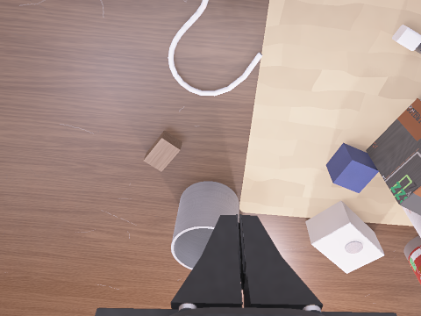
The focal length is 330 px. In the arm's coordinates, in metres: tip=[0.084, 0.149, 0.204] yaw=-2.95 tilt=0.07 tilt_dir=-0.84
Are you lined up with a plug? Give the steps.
Plug: at (412, 40)
Spot straight below the gripper: (235, 52)
Offset right in the image ~ 0.168 m
Offset up in the image ~ 0.019 m
Image right, in the arm's axes = (cos(yaw), sin(yaw)) = (cos(-2.95), sin(-2.95)) = (-0.982, -0.190)
Image up, in the arm's axes = (-sin(yaw), cos(yaw)) = (0.190, -0.982)
Move = offset right * image right + offset up * image up = 0.168 * (-0.982, -0.190) + 0.019 * (0.190, -0.982) = (-0.161, -0.051) m
Goal = tip + move = (0.084, 0.149) + (-0.161, -0.051) = (-0.077, 0.098) m
Length of the move = sqrt((-0.161)**2 + (-0.051)**2) = 0.169 m
Lined up (within 0.02 m)? 0.169 >= 0.02, so no
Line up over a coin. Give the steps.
Coin: at (353, 247)
Spot straight below the gripper: (235, 52)
Offset right in the image ~ 0.166 m
Offset up in the image ~ -0.235 m
Image right, in the arm's axes = (cos(yaw), sin(yaw)) = (cos(-2.95), sin(-2.95)) = (-0.982, -0.190)
Image up, in the arm's axes = (-sin(yaw), cos(yaw)) = (0.190, -0.982)
Move = offset right * image right + offset up * image up = 0.166 * (-0.982, -0.190) + (-0.235) * (0.190, -0.982) = (-0.208, 0.199) m
Goal = tip + move = (0.084, 0.149) + (-0.208, 0.199) = (-0.124, 0.348) m
Length of the move = sqrt((-0.208)**2 + 0.199**2) = 0.288 m
Already lined up (within 0.02 m)? 0.288 >= 0.02, so no
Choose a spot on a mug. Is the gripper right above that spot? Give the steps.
Mug: at (200, 213)
Spot straight below the gripper: (235, 52)
Offset right in the image ~ -0.032 m
Offset up in the image ~ -0.172 m
Image right, in the arm's axes = (cos(yaw), sin(yaw)) = (cos(-2.95), sin(-2.95)) = (-0.982, -0.190)
Image up, in the arm's axes = (-sin(yaw), cos(yaw)) = (0.190, -0.982)
Move = offset right * image right + offset up * image up = -0.032 * (-0.982, -0.190) + (-0.172) * (0.190, -0.982) = (-0.001, 0.175) m
Goal = tip + move = (0.084, 0.149) + (-0.001, 0.175) = (0.083, 0.324) m
Length of the move = sqrt((-0.001)**2 + 0.175**2) = 0.175 m
Lined up (within 0.02 m)? 0.175 >= 0.02, so no
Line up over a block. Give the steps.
Block: at (163, 151)
Spot straight below the gripper: (235, 52)
Offset right in the image ~ -0.079 m
Offset up in the image ~ -0.114 m
Image right, in the arm's axes = (cos(yaw), sin(yaw)) = (cos(-2.95), sin(-2.95)) = (-0.982, -0.190)
Image up, in the arm's axes = (-sin(yaw), cos(yaw)) = (0.190, -0.982)
Move = offset right * image right + offset up * image up = -0.079 * (-0.982, -0.190) + (-0.114) * (0.190, -0.982) = (0.056, 0.127) m
Goal = tip + move = (0.084, 0.149) + (0.056, 0.127) = (0.140, 0.276) m
Length of the move = sqrt(0.056**2 + 0.127**2) = 0.139 m
Already lined up (within 0.02 m)? 0.139 >= 0.02, so no
